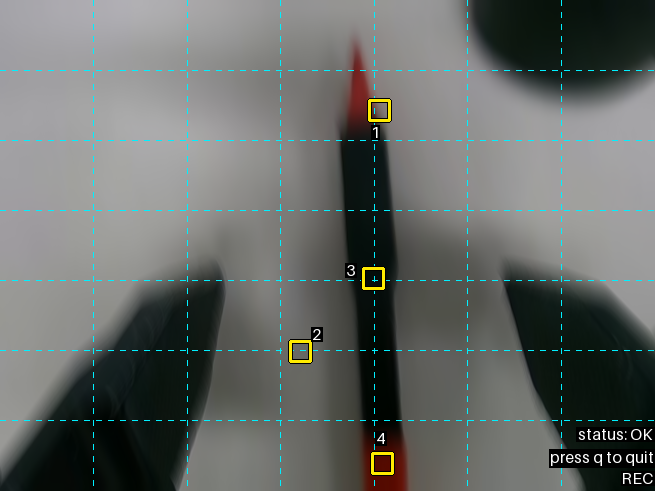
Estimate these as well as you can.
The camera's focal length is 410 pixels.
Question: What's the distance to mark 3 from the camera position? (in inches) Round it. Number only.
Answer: 4

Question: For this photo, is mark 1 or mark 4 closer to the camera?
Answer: mark 4

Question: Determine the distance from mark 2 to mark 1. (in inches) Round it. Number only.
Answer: 3

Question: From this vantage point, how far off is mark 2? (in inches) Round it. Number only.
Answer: 4

